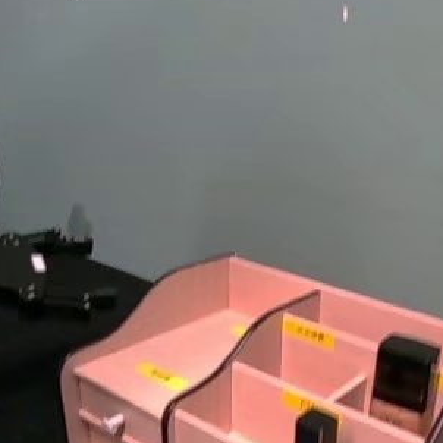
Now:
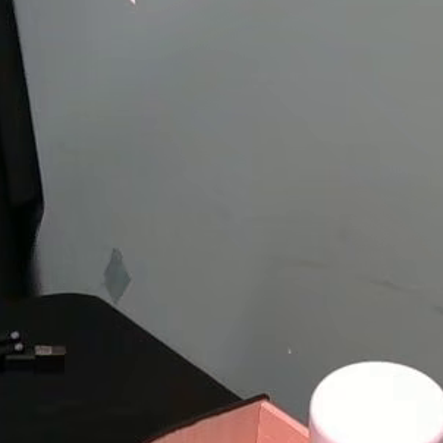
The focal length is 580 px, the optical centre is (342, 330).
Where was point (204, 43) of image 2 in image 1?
[143, 28]
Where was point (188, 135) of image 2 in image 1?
[135, 101]
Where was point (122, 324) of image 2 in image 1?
[91, 265]
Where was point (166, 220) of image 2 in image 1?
[122, 173]
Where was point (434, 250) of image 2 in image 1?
[330, 159]
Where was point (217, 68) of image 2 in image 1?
[156, 47]
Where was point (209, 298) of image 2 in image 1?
[165, 229]
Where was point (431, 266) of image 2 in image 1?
[330, 171]
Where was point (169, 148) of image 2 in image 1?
[119, 114]
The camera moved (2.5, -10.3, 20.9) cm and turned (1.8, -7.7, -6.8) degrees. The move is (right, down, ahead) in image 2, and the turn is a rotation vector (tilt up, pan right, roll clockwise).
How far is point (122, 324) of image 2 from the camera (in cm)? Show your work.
Match in image 1: (91, 265)
Lens distortion: small
With the camera's turn undone = (91, 265) rotated by (-1.8, 7.7, 6.8) degrees = (187, 263)
Shift in x = 187 - 122 = 65 px
Pixels from centre = 187 - 342 = -155 px
Depth = (focal length * move right - pixels from centre * move ahead) / shift = (580 * 2.5 - (-155) * 20.9) / 65 = (1450 - (-3239.5)) / 65 = 4689.5 / 65 = 72.1 cm
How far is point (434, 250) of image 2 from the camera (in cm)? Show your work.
Match in image 1: (330, 159)
Lens distortion: small
With the camera's turn undone = (330, 159) rotated by (-1.8, 7.7, 6.8) degrees = (427, 182)
Shift in y = 182 - 250 = -68 px
Pixels from centre = 182 - 330 = -148 px
Depth = (focal length * move down - pixels from centre * move ahead) / shift = (580 * (-10.3) - (-148) * 20.9) / (-68) = (-5974 - (-3093.2)) / (-68) = -2880.8 / (-68) = 42.4 cm
